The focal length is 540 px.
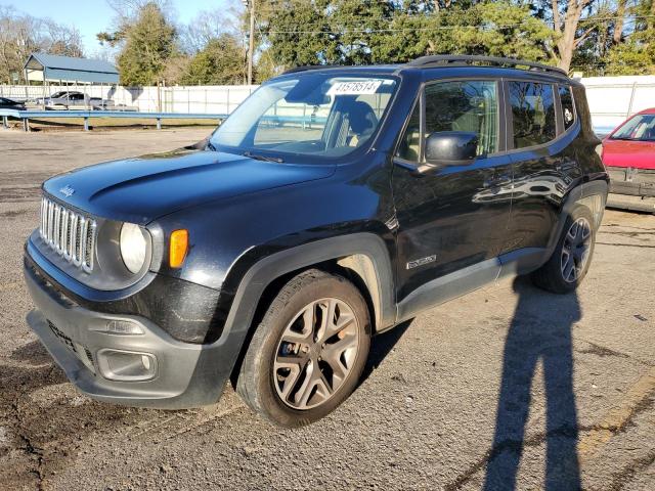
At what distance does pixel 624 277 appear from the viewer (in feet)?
18.1

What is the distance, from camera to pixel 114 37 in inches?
2842

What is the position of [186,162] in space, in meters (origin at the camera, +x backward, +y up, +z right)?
(-3.22, 0.50, -0.84)

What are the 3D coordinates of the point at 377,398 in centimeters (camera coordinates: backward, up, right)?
(-318, -90, 29)

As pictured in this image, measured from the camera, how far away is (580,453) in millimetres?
2715

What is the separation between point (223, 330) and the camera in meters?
2.44

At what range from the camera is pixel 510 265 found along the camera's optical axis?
403 cm

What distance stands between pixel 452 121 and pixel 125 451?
274 centimetres

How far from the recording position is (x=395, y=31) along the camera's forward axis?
147ft

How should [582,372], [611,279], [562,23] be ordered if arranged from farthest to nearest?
[562,23], [611,279], [582,372]

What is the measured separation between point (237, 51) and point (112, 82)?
15.5m

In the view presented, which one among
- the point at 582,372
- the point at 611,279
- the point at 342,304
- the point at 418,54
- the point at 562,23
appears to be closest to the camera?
the point at 342,304

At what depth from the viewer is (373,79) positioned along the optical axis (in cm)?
351

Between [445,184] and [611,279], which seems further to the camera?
[611,279]

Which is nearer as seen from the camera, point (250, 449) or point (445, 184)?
point (250, 449)

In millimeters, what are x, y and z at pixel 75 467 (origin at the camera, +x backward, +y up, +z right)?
(-2525, -1038, -1177)

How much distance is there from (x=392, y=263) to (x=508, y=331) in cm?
157

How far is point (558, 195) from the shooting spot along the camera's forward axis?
4.37m

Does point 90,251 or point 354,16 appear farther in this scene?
point 354,16

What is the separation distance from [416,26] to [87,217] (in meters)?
45.1

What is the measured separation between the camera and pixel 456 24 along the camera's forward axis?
41781mm

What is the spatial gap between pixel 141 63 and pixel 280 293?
6008 centimetres

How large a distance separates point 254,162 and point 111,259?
3.41ft
